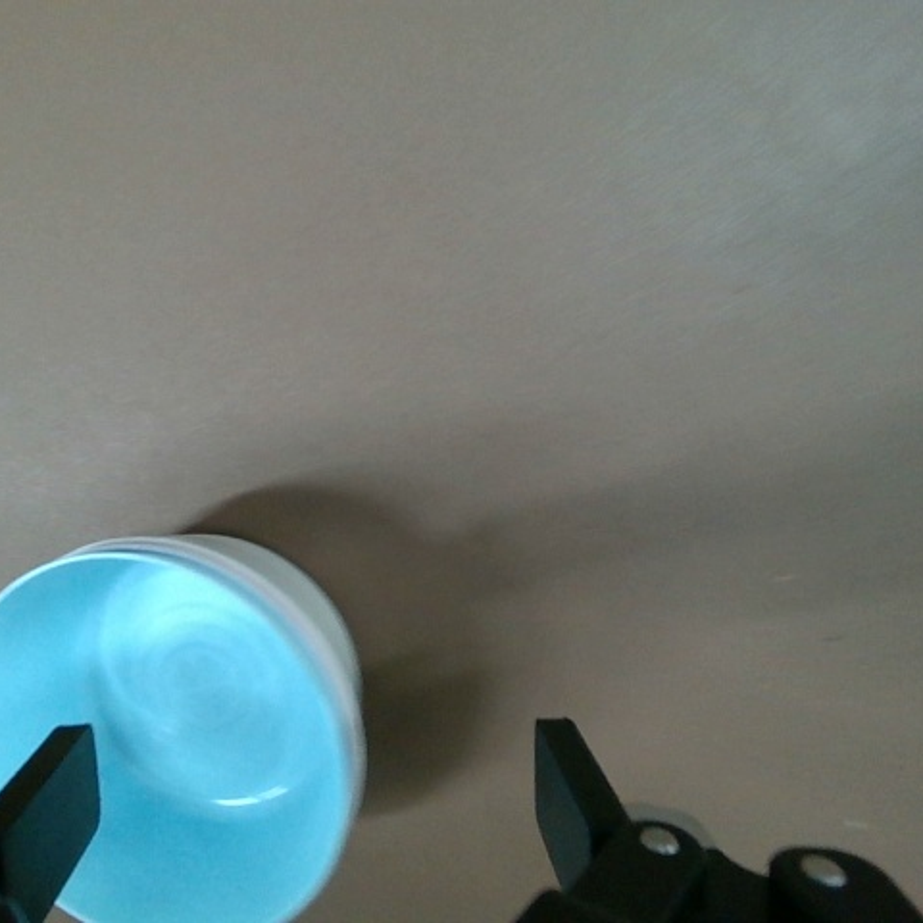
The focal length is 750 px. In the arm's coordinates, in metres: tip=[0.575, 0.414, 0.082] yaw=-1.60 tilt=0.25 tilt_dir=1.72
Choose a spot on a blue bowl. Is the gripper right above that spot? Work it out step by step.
Blue bowl: pixel (204, 662)
Spot straight below the gripper: (391, 609)
Error right in the picture ~ -0.059 m
Error up in the picture ~ -0.017 m
Picture right, in the arm's axes = (cos(yaw), sin(yaw)) = (cos(-1.60), sin(-1.60)) = (-0.029, -1.000)
Picture up, in the arm's axes = (-sin(yaw), cos(yaw)) = (1.000, -0.029)
Move = error right * picture right + error up * picture up = -0.059 * (-0.029, -1.000) + (-0.017) * (1.000, -0.029) = (-0.015, 0.059) m
New position = tip + move = (0.575, 0.414) + (-0.015, 0.059) = (0.560, 0.473) m
Length of the move = sqrt((-0.015)**2 + 0.059**2) = 0.061 m
Lined up (within 0.02 m)? 0.061 >= 0.02, so no
